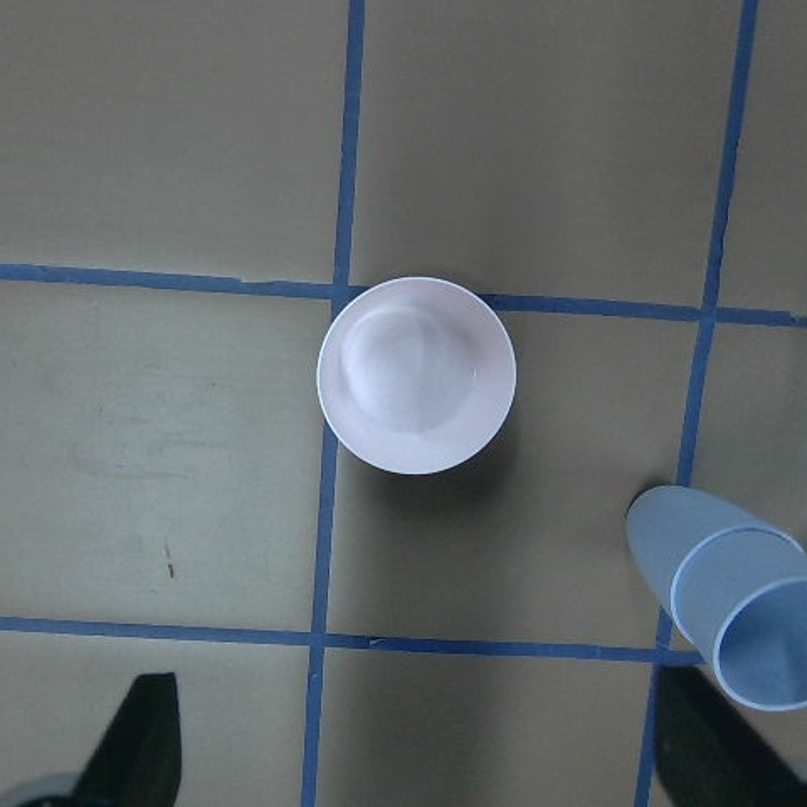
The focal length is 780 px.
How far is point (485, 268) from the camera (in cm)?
49.9
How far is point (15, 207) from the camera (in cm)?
48.9
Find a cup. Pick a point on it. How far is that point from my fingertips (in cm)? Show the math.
Where the fingertips would meet: at (411, 685), depth ≈ 16.0 cm
Cup: at (728, 575), depth ≈ 39.1 cm
Ahead = object depth - fingertip depth = 39.1 - 16.0 = 23.1 cm
Right of the fingertips ≈ 17.7 cm
Down from the fingertips ≈ 2.9 cm
Distance = √(ahead² + right² + down²) = √(23.1² + 17.7² + 2.9²) = 29.2 cm
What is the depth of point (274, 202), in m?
0.491
